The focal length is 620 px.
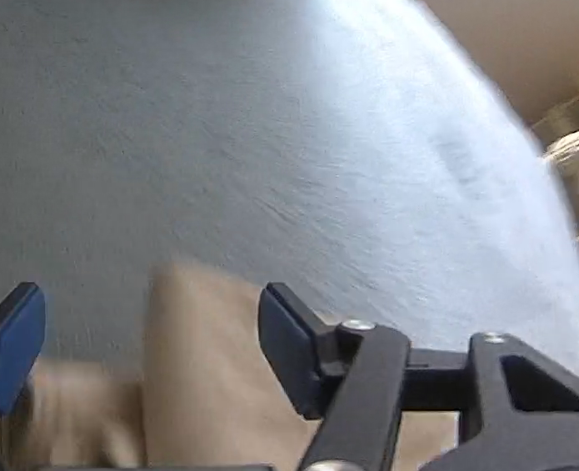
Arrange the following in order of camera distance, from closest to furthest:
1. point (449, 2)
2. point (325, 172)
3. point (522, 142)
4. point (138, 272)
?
1. point (138, 272)
2. point (325, 172)
3. point (522, 142)
4. point (449, 2)

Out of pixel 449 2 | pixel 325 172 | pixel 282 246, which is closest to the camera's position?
pixel 282 246

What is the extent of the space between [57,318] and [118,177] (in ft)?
0.249

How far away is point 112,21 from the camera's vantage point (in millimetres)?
302

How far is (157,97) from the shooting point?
0.992ft

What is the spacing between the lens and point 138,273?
0.240 m

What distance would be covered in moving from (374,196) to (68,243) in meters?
0.276

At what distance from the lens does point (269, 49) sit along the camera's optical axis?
434 millimetres

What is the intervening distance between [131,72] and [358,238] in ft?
0.598

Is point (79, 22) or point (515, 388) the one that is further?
point (79, 22)

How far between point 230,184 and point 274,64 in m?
0.147

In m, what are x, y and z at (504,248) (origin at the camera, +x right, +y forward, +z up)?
(0.248, 0.685, -0.020)

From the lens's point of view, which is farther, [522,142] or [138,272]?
[522,142]

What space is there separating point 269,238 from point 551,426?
253 millimetres

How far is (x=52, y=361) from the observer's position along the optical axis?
185mm

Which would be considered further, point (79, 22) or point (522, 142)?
point (522, 142)

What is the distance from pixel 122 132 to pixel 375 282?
19.4 centimetres

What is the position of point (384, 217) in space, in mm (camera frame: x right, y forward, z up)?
(69, 449, 12)

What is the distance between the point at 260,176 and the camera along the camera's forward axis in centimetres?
34.2

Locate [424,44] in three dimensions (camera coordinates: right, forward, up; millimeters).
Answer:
(208, 879, 273)

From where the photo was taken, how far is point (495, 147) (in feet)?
2.972

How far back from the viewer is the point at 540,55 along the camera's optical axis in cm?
188.7

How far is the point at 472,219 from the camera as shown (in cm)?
62.9
